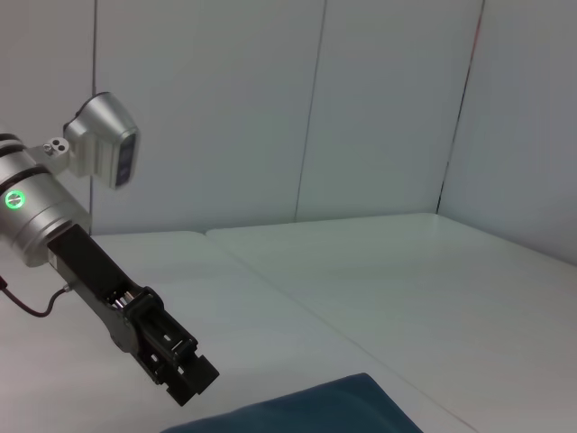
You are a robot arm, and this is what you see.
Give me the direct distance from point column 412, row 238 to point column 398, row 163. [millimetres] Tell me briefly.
I get 191 mm.
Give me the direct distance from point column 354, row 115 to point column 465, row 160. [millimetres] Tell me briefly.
I get 303 mm.
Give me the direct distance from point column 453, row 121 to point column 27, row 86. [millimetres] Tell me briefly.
I get 856 mm.
